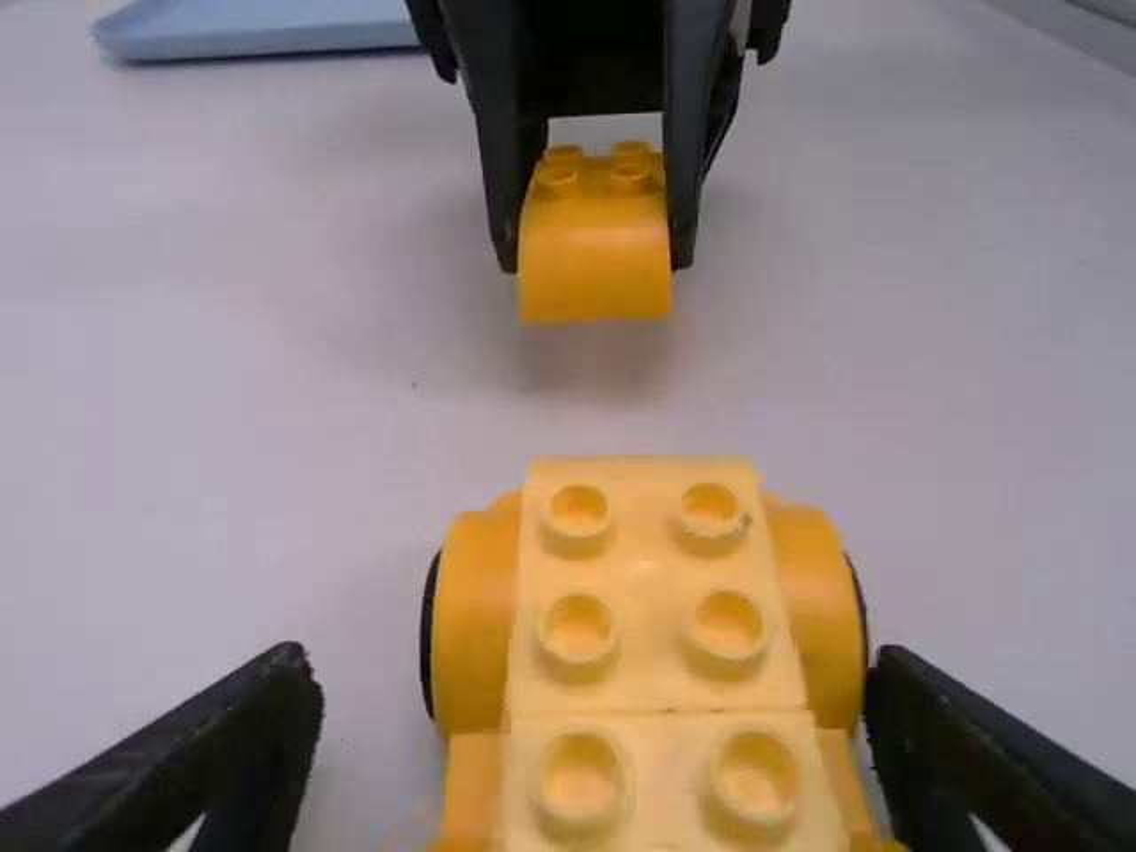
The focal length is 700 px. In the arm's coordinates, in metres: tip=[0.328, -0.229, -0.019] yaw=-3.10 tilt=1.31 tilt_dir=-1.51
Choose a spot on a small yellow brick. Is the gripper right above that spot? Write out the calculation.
Small yellow brick: at (595, 267)
Where the gripper would land: (586, 684)
Offset right in the image ≈ 0.004 m
Offset up in the image ≈ 0.080 m
Image right, in the arm's axes = (cos(yaw), sin(yaw)) = (cos(-3.10), sin(-3.10)) = (-0.999, -0.042)
Image up, in the arm's axes = (-sin(yaw), cos(yaw)) = (0.042, -0.999)
Move = offset right × image right + offset up × image up = 0.004 × (-0.999, -0.042) + 0.080 × (0.042, -0.999) = (-0.001, -0.080) m
Target = tip + move = (0.328, -0.229) + (-0.001, -0.080) = (0.327, -0.309) m
Distance to move = √((-0.001)² + (-0.080)²) = 0.080 m
Lined up (within 0.02 m)? 0.080 ≥ 0.02, so no
